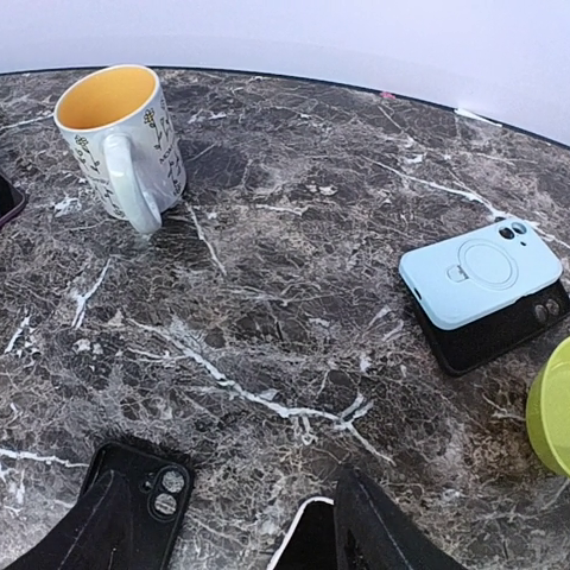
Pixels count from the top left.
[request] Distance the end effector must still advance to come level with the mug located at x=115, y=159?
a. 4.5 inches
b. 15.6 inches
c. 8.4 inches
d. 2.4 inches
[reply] c. 8.4 inches
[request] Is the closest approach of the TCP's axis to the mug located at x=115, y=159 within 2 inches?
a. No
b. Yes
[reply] a. No
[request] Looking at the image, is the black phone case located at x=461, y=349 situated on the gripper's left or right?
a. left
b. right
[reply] b. right
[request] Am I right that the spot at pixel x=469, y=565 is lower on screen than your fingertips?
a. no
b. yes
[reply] b. yes
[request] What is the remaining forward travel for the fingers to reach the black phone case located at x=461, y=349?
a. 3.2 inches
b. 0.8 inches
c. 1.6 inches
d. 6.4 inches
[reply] d. 6.4 inches
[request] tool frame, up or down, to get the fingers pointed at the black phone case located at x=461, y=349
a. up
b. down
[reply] b. down
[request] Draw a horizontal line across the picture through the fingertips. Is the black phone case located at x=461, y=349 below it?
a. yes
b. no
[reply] b. no
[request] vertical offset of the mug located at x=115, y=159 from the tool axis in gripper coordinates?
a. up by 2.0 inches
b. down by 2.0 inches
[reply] a. up by 2.0 inches
